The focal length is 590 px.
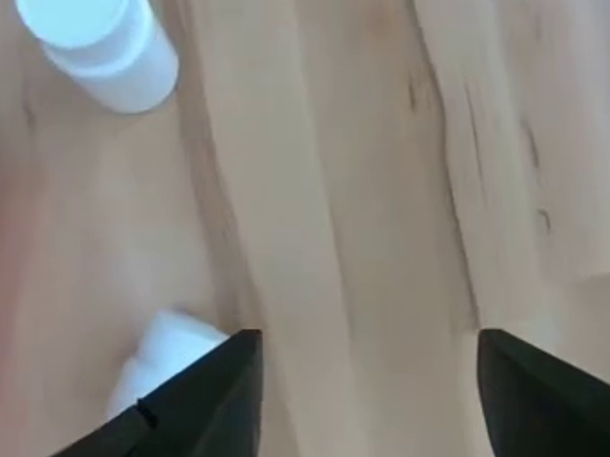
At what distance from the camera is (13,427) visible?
0.247 m

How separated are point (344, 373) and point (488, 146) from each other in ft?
0.386

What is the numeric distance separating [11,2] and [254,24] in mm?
105

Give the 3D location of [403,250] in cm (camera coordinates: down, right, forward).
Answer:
(1.0, 4.3, 25.3)

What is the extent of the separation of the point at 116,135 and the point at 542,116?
187 mm

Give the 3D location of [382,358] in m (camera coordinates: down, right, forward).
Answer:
(0.056, 0.034, 0.250)

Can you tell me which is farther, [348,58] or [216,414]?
[348,58]

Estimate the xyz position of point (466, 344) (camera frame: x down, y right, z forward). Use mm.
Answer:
(51, 71, 250)

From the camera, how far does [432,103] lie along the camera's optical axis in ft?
0.848

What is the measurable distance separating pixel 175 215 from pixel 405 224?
3.91 inches

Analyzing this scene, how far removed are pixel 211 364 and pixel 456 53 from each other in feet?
0.705

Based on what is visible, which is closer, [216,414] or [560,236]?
[216,414]

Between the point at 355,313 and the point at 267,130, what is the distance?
8.8 centimetres

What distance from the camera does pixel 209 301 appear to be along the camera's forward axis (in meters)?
0.252

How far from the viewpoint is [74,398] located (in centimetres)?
24.8

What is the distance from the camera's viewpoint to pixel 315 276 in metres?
0.253

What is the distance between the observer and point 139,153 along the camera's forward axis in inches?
10.09

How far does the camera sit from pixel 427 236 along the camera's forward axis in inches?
10.00

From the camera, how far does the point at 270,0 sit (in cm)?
26.2

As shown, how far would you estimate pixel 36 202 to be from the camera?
25.4cm
